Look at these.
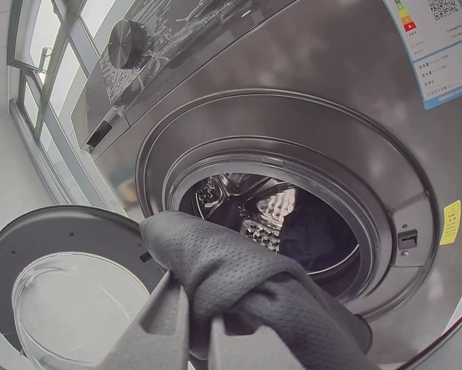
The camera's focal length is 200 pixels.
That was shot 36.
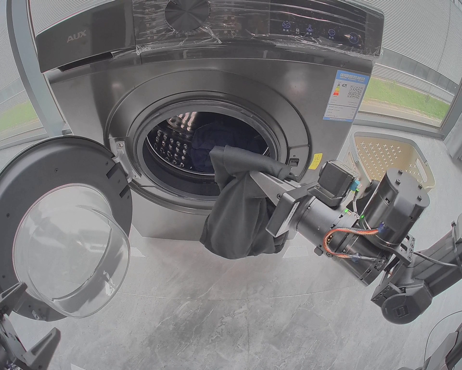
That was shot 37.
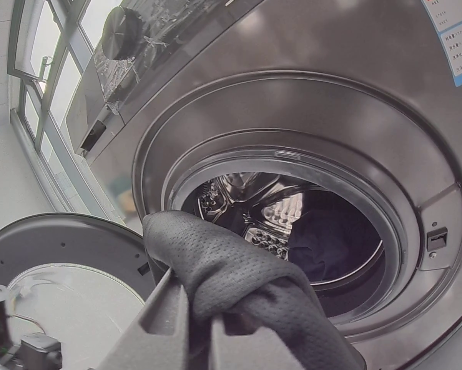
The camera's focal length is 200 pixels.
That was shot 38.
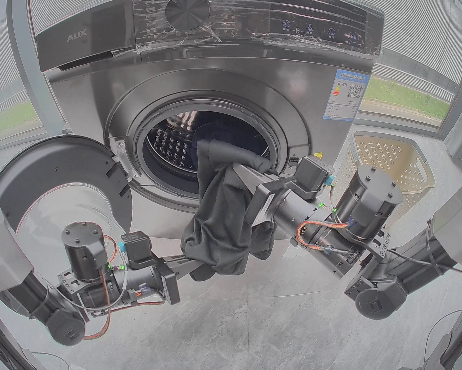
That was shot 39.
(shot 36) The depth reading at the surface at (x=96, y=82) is 24 centimeters.
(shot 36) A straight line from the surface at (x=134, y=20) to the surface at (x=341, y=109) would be 23 centimeters long.
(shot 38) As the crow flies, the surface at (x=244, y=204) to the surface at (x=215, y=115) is 46 centimeters.
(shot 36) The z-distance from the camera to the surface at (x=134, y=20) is 16 centimeters.
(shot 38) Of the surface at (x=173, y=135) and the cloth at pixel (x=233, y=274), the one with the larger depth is the surface at (x=173, y=135).
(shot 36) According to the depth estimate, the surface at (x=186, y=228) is 9 centimeters from the camera.
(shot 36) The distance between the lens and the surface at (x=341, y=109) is 15 centimeters.
